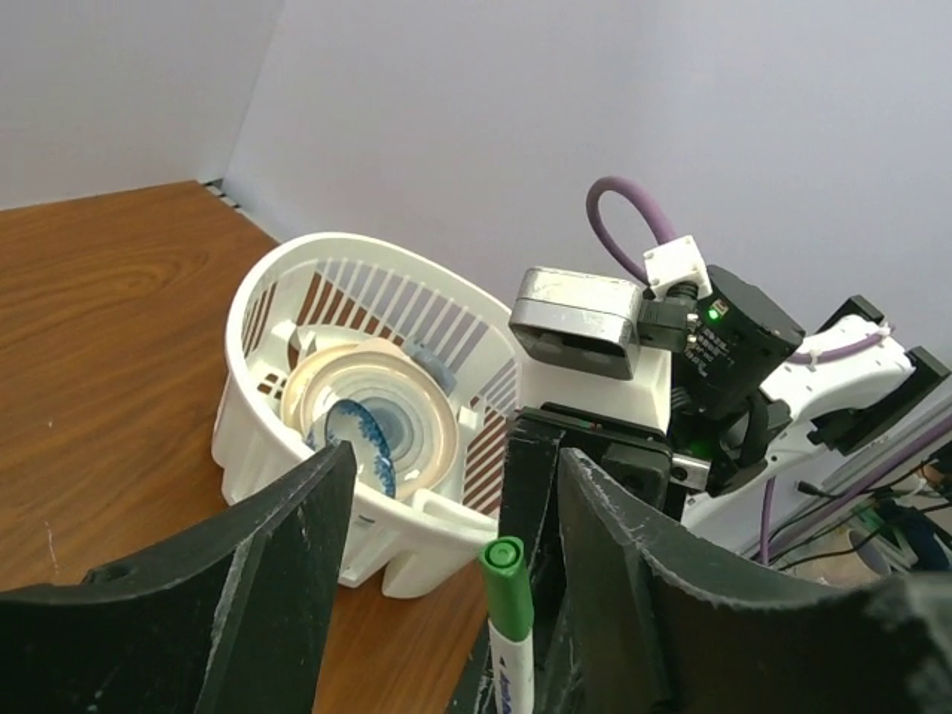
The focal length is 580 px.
> In this image, is the green cap @ x=503, y=557 less than 0.01 m from the tips of the fingers?
no
> After going 0.3 m forward, am I still short of the white slatted basket @ x=421, y=531?
no
> In this wrist-cam shot, is the white slatted basket @ x=421, y=531 right of the fingers?
no
